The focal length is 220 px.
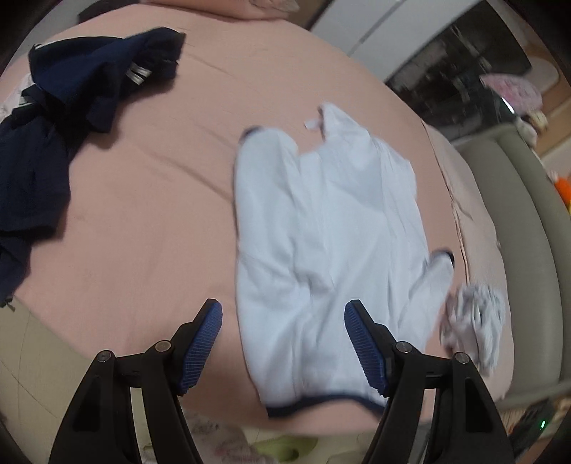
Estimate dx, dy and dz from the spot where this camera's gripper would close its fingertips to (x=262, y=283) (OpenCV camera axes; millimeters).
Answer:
(-16, -3, 64)

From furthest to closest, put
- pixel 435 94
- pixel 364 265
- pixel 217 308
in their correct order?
pixel 435 94 → pixel 364 265 → pixel 217 308

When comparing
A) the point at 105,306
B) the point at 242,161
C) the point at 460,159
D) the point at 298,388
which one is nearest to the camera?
the point at 105,306

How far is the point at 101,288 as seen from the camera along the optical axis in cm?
14.2

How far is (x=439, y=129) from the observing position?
1472mm

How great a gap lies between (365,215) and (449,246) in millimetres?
371

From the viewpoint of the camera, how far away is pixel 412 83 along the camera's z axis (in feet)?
4.004

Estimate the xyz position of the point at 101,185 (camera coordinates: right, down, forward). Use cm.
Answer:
(-18.2, -6.2, 16.5)

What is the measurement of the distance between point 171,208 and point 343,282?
0.193 metres

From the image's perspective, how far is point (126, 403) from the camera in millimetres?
49

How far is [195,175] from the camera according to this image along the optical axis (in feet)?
0.715

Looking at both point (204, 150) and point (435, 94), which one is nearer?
point (204, 150)

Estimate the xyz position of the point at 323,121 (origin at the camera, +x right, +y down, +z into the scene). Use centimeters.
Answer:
(7.3, -21.6, 33.9)

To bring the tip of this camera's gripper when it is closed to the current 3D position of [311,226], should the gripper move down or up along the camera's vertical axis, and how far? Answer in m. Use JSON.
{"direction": "up", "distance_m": 0.055}

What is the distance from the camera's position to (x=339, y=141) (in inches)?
12.63

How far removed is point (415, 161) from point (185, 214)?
25.45 inches

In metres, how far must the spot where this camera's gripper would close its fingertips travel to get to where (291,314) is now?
0.071

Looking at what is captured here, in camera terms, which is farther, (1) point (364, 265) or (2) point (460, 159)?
(2) point (460, 159)

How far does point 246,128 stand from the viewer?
275 mm

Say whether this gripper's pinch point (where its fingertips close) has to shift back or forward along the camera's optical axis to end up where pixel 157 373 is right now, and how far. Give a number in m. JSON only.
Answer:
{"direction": "back", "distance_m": 0.072}

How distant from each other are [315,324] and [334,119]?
34.5cm

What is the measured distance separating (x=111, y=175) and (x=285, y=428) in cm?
31.1

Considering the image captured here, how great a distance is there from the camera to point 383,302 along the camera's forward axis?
25.6 centimetres

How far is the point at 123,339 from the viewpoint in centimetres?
13.8

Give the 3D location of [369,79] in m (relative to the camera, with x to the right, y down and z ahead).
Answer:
(0.399, -0.756, 0.738)

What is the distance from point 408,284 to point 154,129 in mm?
400

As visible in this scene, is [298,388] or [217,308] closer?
[217,308]
